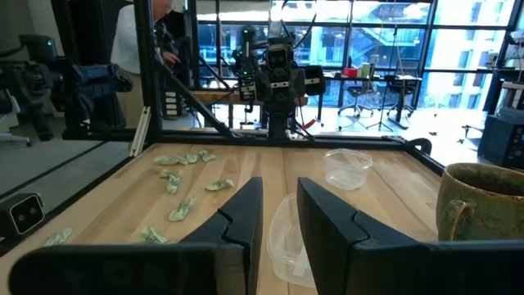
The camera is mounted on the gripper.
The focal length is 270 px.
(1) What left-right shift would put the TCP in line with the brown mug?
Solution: Right 23.5 cm
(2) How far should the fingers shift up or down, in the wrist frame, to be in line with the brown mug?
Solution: Down 9.5 cm
